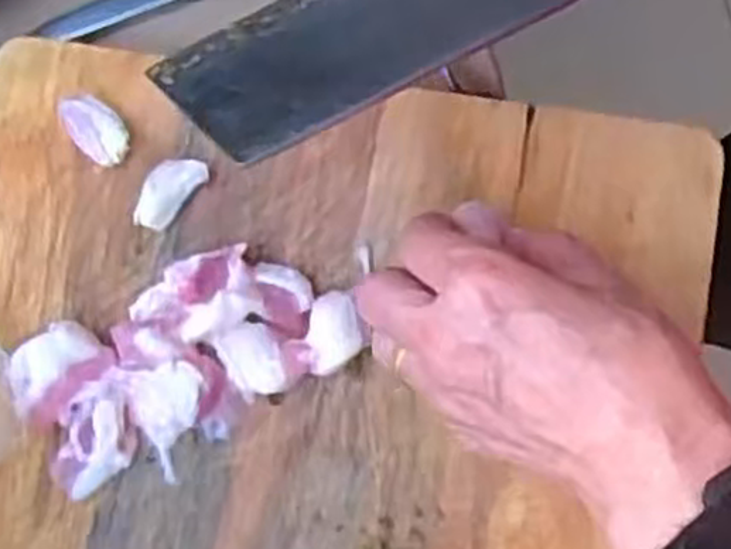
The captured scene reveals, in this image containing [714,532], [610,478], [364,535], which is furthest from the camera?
[364,535]

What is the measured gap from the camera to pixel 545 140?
1.365 ft

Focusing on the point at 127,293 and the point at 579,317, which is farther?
the point at 127,293

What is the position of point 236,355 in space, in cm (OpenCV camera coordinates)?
(-5.0, 3.2, 39.8)

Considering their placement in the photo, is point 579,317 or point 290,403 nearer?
point 579,317

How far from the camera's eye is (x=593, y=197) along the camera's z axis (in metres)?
0.409

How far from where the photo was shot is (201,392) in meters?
0.385

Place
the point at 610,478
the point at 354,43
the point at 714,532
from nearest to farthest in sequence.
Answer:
the point at 714,532
the point at 610,478
the point at 354,43

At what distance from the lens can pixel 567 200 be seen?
1.344 feet

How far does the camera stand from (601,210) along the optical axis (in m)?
0.407

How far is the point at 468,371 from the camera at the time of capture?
32.0 cm

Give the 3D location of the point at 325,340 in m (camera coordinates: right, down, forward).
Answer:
(-0.015, 0.025, 0.396)

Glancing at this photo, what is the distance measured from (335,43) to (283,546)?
0.189 meters

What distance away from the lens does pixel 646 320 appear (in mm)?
311

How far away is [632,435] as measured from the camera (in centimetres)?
29.5

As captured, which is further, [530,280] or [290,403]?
[290,403]

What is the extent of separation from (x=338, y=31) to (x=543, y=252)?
0.341 feet

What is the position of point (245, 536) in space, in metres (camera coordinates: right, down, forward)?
(-0.046, 0.101, 0.393)

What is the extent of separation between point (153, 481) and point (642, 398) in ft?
0.645

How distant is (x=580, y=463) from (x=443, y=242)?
81 millimetres

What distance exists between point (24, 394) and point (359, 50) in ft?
0.606

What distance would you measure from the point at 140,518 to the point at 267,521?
0.049 meters

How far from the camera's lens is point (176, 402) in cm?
39.1
